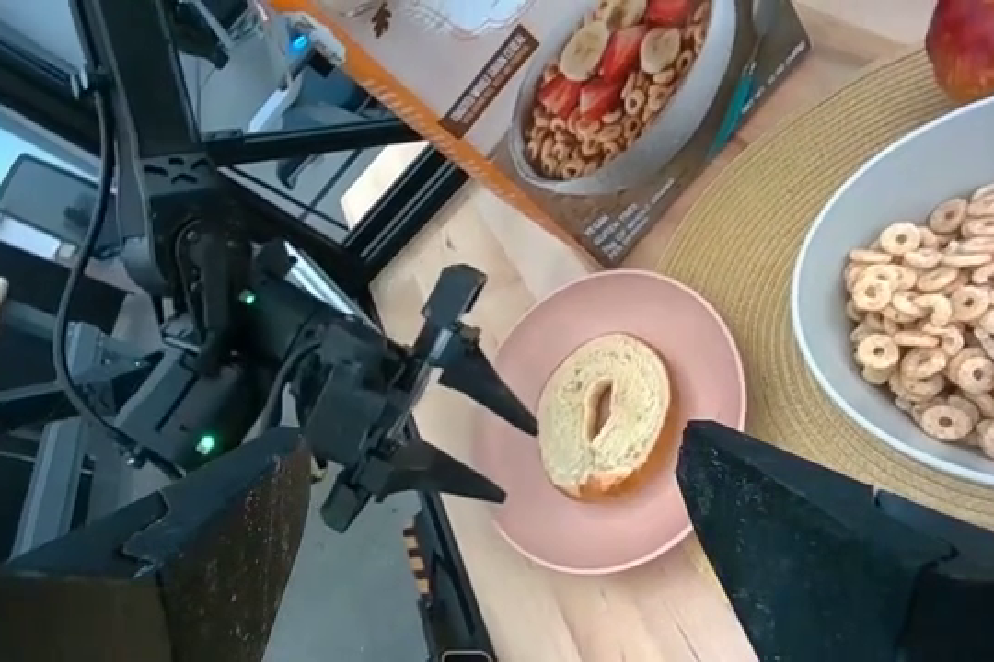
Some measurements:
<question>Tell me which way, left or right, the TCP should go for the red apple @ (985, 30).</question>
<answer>right</answer>
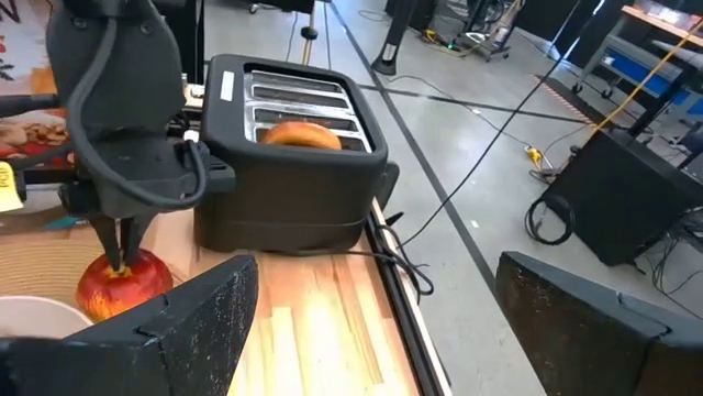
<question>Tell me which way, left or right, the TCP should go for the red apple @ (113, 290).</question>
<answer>left</answer>
